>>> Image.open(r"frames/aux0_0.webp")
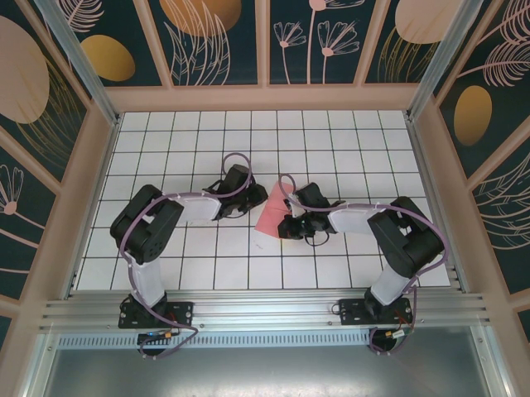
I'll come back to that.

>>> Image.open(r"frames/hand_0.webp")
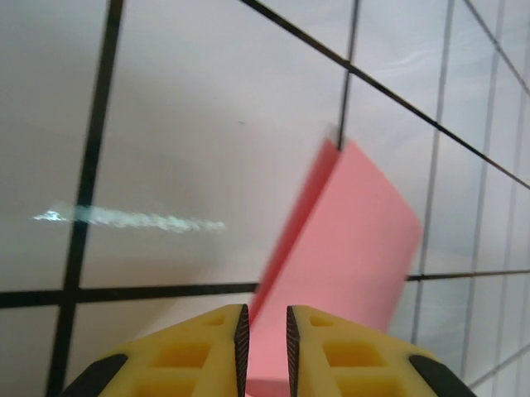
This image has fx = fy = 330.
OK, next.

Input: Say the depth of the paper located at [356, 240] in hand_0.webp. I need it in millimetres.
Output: about 162 mm
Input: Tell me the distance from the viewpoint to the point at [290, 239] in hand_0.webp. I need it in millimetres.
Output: about 133 mm
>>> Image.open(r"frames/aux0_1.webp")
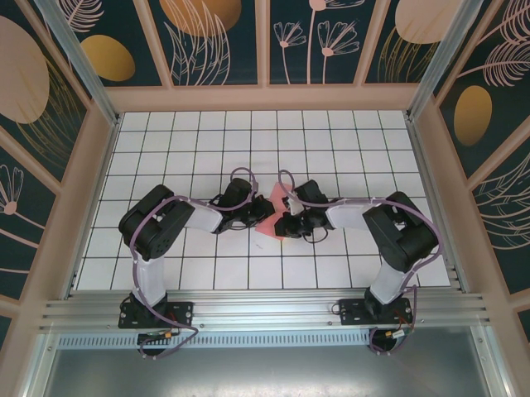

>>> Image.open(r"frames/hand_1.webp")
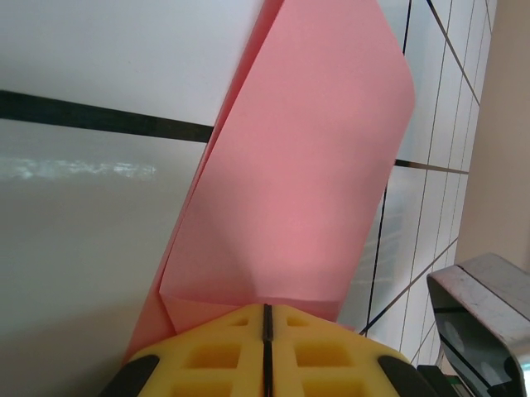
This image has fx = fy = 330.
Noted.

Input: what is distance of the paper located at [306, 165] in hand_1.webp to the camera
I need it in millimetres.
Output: about 112 mm
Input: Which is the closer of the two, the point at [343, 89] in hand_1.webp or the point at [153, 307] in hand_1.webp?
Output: the point at [153, 307] in hand_1.webp
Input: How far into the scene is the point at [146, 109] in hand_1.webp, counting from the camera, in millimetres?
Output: about 64 mm
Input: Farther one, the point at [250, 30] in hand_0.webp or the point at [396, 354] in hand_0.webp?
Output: the point at [250, 30] in hand_0.webp
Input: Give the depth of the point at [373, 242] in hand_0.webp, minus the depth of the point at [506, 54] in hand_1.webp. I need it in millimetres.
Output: -326 mm
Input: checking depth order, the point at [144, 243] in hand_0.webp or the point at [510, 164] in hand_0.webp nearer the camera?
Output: the point at [144, 243] in hand_0.webp
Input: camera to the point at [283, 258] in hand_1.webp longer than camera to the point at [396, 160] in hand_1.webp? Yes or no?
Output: no
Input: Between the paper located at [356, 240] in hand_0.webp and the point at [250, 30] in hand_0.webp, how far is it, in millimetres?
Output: about 105 mm
